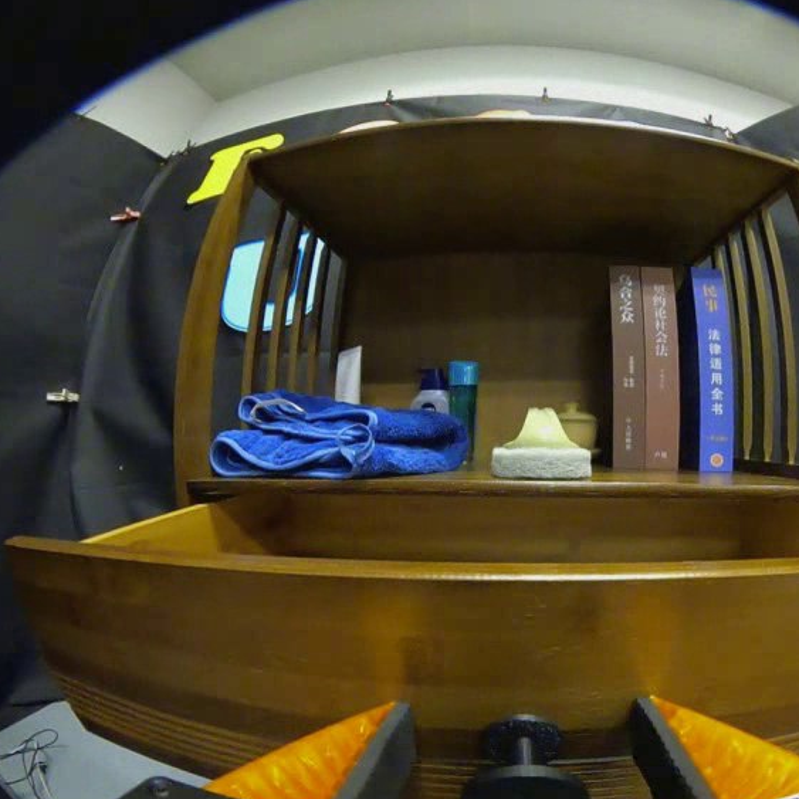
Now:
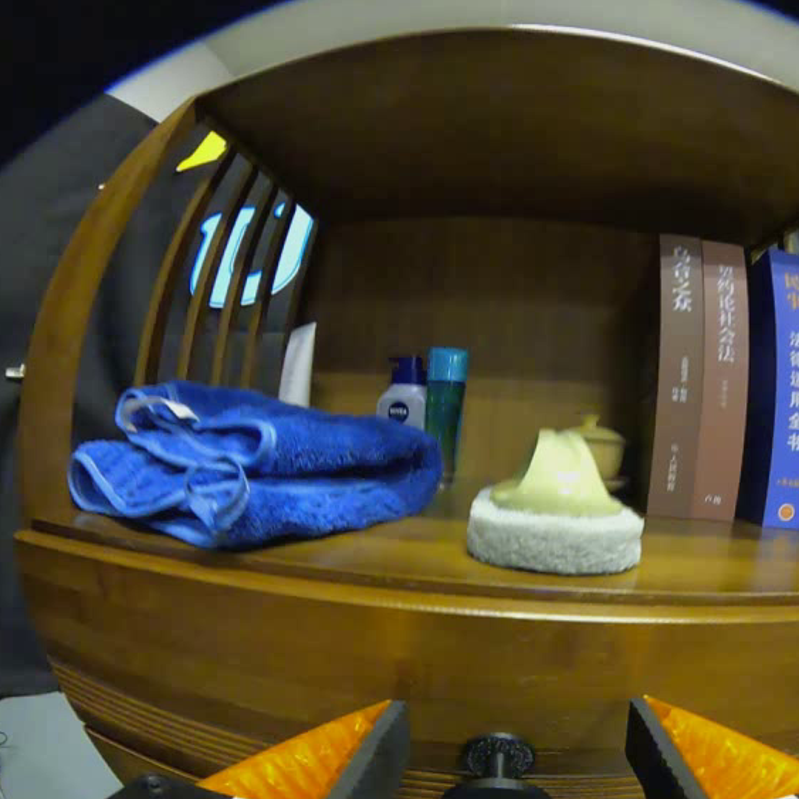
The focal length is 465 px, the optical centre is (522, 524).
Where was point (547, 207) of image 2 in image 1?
[526, 243]
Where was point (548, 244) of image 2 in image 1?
[530, 273]
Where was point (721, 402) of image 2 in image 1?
[660, 385]
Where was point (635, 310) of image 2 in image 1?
[600, 320]
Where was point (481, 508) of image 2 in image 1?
[499, 452]
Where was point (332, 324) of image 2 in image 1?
[369, 345]
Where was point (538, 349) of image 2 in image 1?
[529, 357]
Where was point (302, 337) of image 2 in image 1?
[351, 356]
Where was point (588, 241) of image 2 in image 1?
[560, 268]
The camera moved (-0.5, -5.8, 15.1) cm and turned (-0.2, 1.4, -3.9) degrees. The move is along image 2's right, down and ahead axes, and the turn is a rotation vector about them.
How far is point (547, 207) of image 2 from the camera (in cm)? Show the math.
Match in image 1: (526, 243)
Lens distortion: too large to triangulate
Depth by eye ~ 41.1 cm
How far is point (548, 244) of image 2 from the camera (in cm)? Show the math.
Match in image 1: (530, 273)
Lens distortion: too large to triangulate
Depth by eye ~ 44.8 cm
